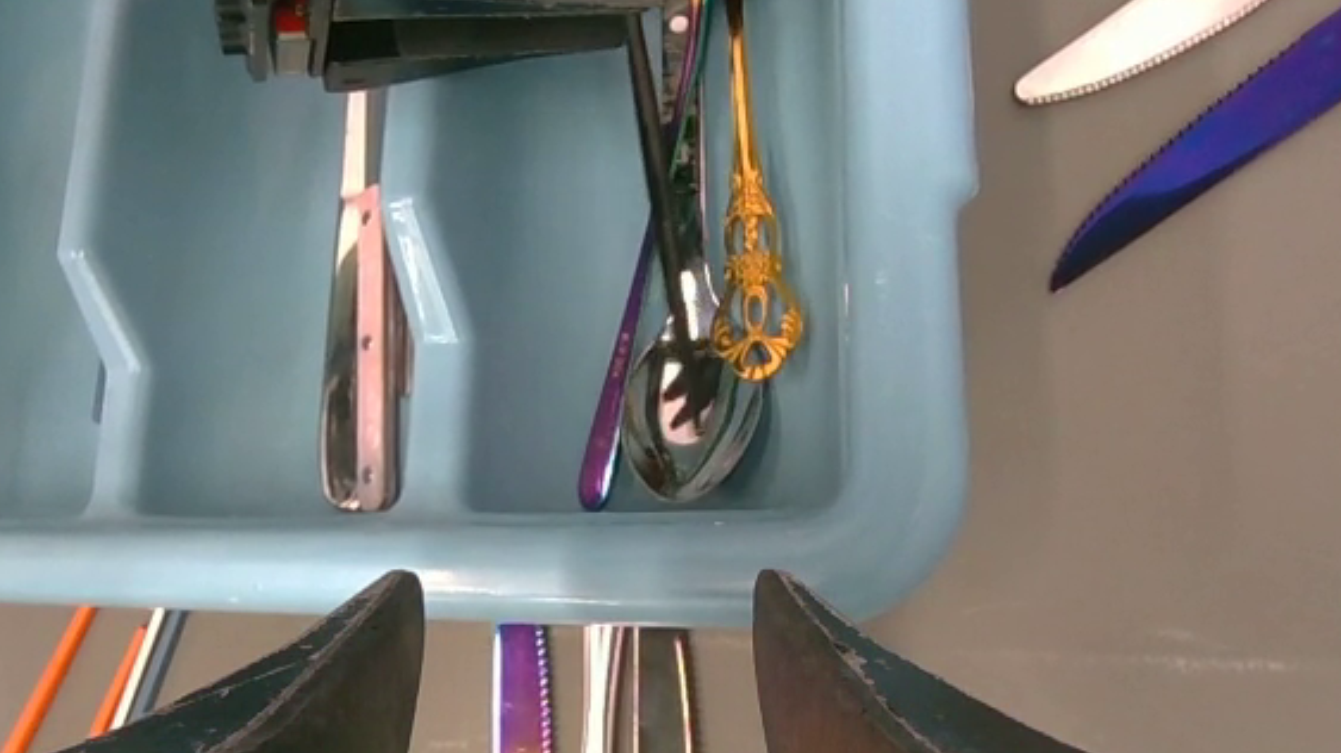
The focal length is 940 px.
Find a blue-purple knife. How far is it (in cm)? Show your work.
Pixel: (1327, 63)
Endpoints: (1196, 121), (1233, 170)
Size in the image = √((1233 - 1196)² + (170 - 121)²) = 61 px
True size ≈ 1.7 cm
Distance from the camera = focal length · true size / size in the image = 940 · 1.7 / 61 = 26.2 cm
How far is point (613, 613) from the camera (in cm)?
19.2
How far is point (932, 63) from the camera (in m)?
0.184
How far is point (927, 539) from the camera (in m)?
0.170
